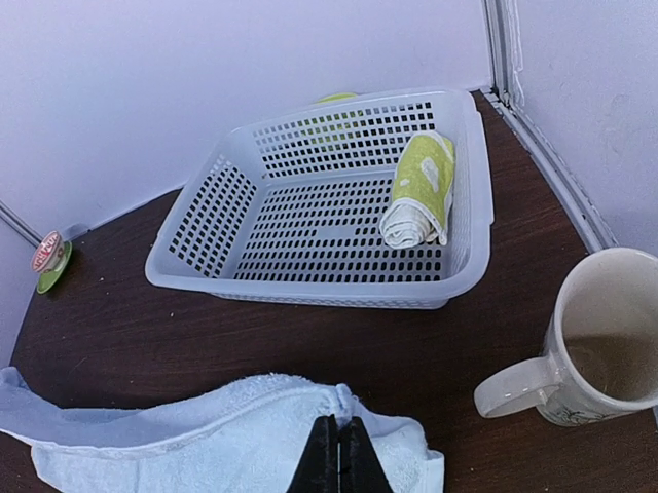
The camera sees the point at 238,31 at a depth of 44.6 centimeters.
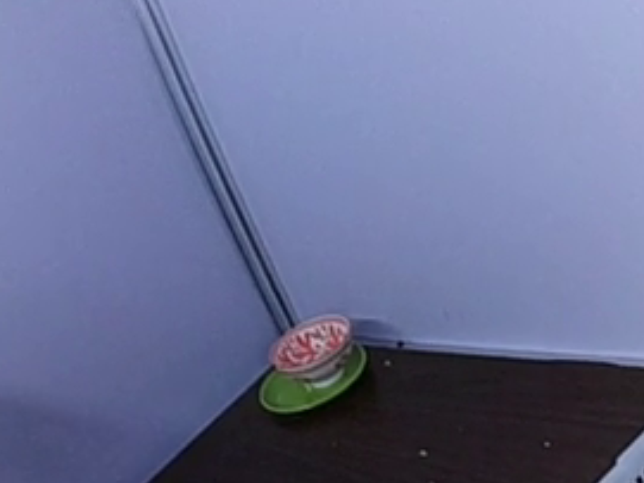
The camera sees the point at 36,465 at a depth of 95.9 centimeters.
